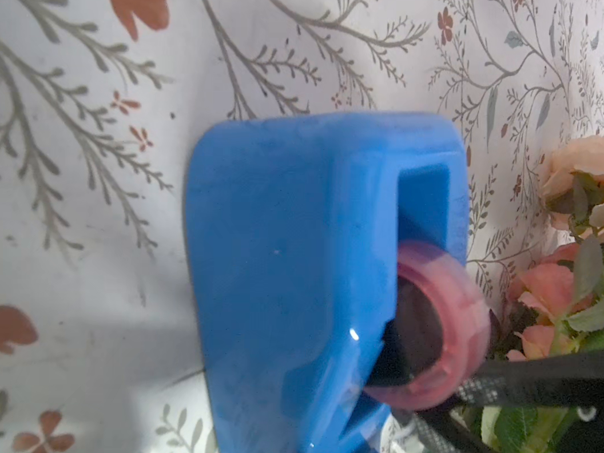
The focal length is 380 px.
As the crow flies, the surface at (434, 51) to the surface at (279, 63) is ninety-one millimetres.
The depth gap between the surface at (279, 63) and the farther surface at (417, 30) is fifty-three millimetres.
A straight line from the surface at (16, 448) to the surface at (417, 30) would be one hundred eighty-two millimetres long.
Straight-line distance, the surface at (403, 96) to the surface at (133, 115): one hundred thirteen millimetres.
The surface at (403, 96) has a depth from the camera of one hundred sixty-four millimetres.
